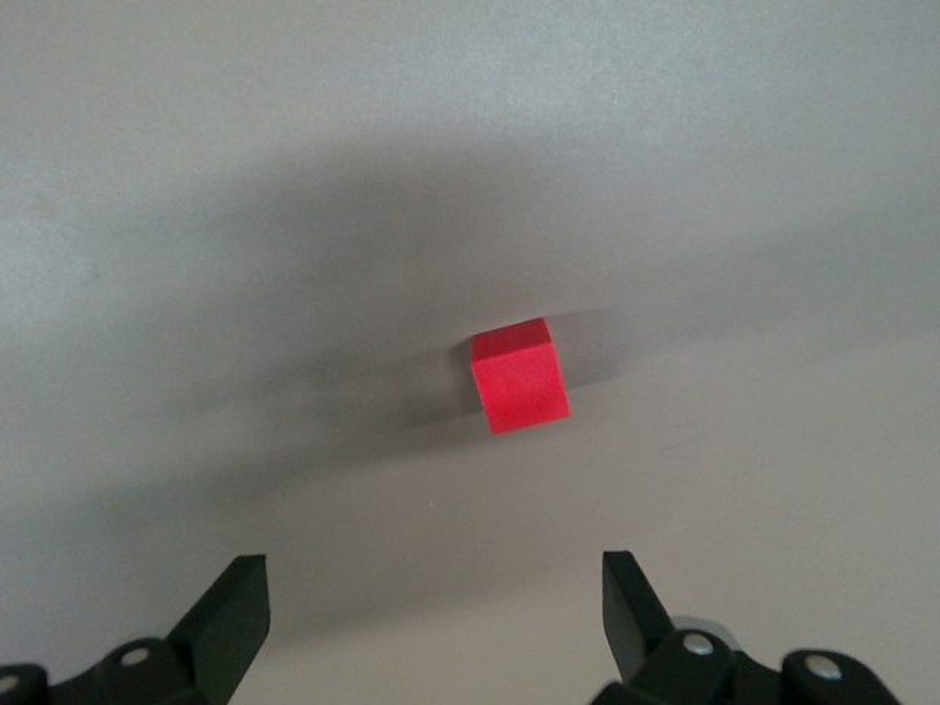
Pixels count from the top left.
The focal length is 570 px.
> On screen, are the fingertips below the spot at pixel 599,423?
Yes.
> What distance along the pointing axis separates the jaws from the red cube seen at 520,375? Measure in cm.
8.1 centimeters.
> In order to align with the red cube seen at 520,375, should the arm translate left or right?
Right!
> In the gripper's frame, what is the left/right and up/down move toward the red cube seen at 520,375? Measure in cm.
3.1 centimeters right, 4.2 centimeters up.
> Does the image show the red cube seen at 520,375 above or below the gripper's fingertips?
Above.
